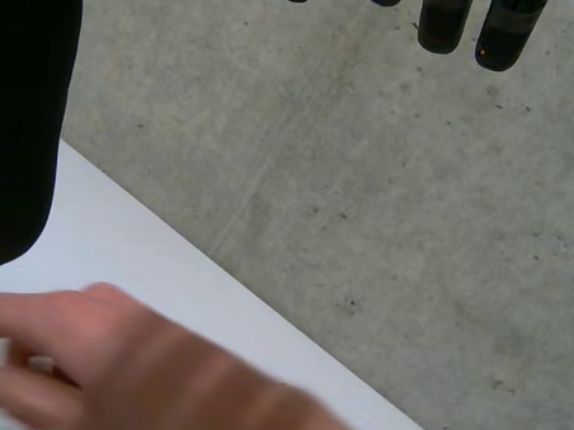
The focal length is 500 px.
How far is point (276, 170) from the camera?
70.8 centimetres

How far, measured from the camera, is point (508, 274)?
61.4 cm

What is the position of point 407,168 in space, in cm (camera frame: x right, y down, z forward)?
(15.5, -6.1, 64.7)

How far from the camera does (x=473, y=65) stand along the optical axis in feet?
2.01

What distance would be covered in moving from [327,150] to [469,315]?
280 mm

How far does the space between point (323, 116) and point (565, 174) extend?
306 mm

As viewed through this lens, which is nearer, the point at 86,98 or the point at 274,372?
the point at 274,372

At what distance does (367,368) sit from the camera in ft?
2.23

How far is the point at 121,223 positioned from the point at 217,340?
235 mm

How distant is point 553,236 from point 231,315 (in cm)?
40.4

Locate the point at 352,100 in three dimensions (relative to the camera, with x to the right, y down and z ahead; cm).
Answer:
(8.7, -15.3, 66.6)

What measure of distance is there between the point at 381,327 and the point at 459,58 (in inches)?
14.17

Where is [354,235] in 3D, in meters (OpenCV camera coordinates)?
(0.091, 0.027, 0.676)

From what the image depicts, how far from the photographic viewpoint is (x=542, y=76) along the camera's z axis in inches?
23.12

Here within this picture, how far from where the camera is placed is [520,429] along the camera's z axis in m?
0.62

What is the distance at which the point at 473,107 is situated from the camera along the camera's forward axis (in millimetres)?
616

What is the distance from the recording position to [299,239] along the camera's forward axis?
0.70 meters

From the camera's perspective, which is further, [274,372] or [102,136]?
[102,136]

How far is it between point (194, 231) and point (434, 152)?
36.5 cm

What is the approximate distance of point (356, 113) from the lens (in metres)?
0.67
